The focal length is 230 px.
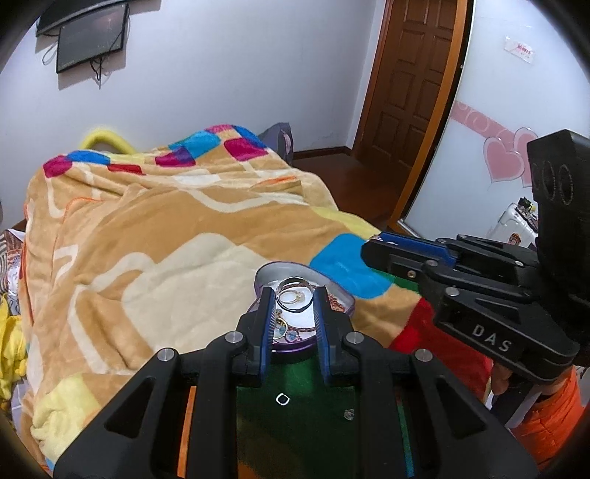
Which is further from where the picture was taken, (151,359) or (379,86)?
(379,86)

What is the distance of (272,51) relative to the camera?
1.08m

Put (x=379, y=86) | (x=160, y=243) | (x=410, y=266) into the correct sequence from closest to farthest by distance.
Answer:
(x=410, y=266) → (x=160, y=243) → (x=379, y=86)

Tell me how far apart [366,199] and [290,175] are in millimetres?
1131

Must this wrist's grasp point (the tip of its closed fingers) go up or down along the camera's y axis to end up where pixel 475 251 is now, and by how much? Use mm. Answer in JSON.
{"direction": "up", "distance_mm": 25}

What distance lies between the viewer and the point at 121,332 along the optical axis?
16.3cm

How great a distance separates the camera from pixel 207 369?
2.39 inches

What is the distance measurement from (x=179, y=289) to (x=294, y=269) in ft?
0.42

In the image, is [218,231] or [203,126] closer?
[218,231]

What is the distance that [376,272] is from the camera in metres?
0.27

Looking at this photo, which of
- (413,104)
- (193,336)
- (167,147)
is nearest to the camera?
(193,336)

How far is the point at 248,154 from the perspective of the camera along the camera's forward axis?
62.6 cm

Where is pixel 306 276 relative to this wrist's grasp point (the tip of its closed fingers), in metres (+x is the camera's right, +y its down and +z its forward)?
(0.011, 0.005, 0.099)

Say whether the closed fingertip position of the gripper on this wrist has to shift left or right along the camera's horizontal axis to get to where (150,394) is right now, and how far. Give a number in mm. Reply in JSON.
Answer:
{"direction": "left", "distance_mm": 46}

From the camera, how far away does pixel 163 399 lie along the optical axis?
4.5 cm

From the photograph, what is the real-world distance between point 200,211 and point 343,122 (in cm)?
198.3

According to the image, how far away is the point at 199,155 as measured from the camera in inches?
23.52

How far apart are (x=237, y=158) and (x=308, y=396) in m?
0.61

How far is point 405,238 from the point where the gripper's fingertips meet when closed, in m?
0.08

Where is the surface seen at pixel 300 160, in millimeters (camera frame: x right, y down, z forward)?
(45, -652, 1859)

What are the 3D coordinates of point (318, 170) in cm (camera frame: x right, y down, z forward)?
(18.4, -53.6, 176.7)

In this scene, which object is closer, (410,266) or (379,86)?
(410,266)

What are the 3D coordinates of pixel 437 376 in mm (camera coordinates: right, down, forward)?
(46, 45, 52)

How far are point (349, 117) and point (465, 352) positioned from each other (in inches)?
84.08

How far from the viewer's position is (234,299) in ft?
0.74

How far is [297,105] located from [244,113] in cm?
43.0

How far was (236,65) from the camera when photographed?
1.03m
